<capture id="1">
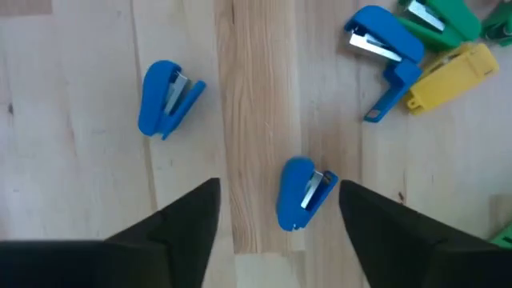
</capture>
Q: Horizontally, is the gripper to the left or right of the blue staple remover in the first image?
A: Left
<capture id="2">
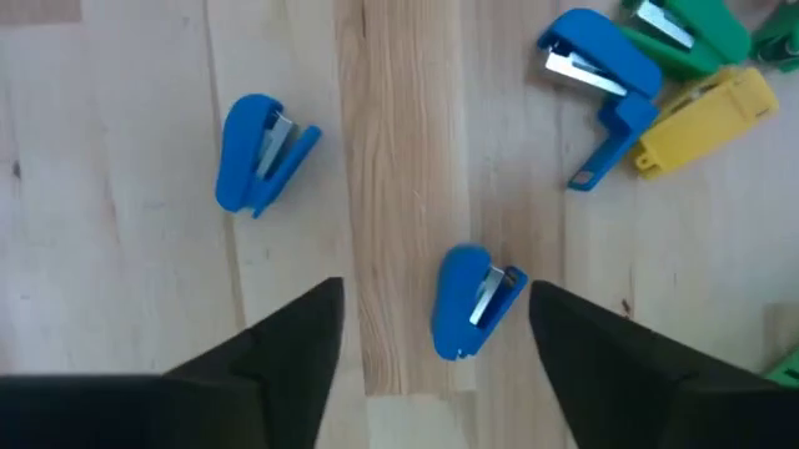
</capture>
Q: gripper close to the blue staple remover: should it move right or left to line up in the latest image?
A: Right
